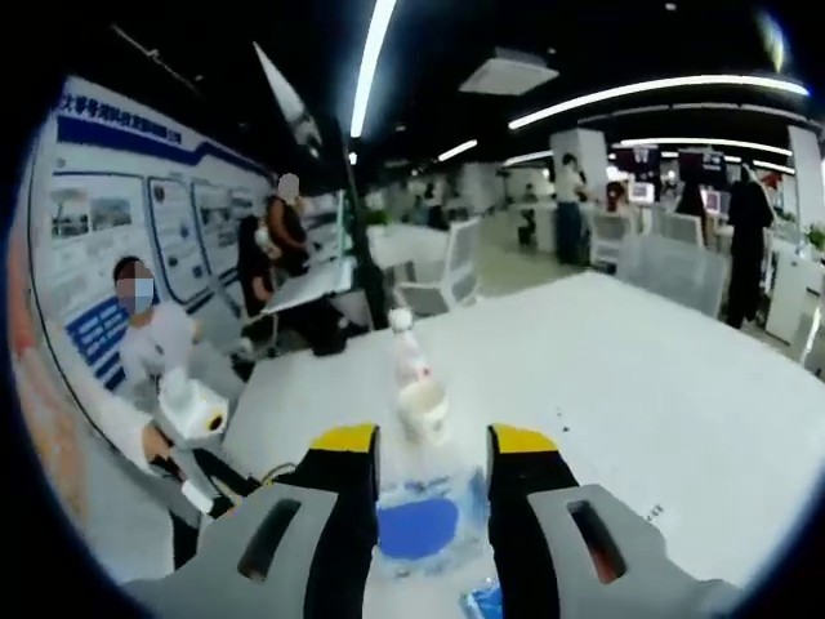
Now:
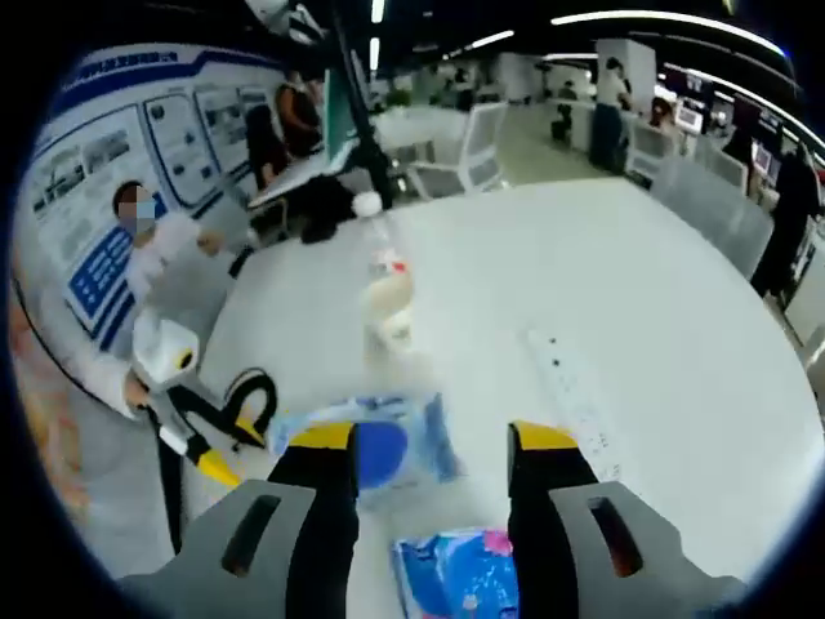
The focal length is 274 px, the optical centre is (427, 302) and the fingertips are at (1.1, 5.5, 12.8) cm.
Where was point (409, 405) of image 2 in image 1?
[454, 482]
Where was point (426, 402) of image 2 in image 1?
[469, 477]
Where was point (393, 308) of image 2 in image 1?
[431, 404]
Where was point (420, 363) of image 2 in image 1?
[455, 450]
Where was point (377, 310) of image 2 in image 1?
[417, 405]
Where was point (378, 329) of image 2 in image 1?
[417, 422]
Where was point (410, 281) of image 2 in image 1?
[439, 383]
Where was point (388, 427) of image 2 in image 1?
[439, 502]
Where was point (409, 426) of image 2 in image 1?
[458, 498]
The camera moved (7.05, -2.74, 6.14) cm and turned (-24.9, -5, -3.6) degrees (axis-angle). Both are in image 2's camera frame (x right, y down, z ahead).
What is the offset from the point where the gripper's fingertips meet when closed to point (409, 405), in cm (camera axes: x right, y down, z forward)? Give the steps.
In image 1: (454, 482)
Lens distortion: too large to triangulate
Estimated depth: about 28.4 cm
Right of the camera: about -2.0 cm
Down from the camera: about 11.3 cm
From the fingertips = (right, down, depth) - fingertips = (-2.0, 11.3, 28.4) - (1.1, 5.5, 12.8) = (-3.1, 5.8, 15.6) cm
Would the fingertips close on that exact spot? no
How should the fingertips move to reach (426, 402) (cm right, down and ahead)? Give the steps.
In image 1: (469, 477)
Lens distortion: too large to triangulate
Estimated depth: about 28.3 cm
Right of the camera: about -0.1 cm
Down from the camera: about 11.0 cm
From the fingertips = (right, down, depth) - fingertips = (-0.1, 11.0, 28.3) - (1.1, 5.5, 12.8) = (-1.2, 5.5, 15.5) cm
Would the fingertips close on that exact spot? no
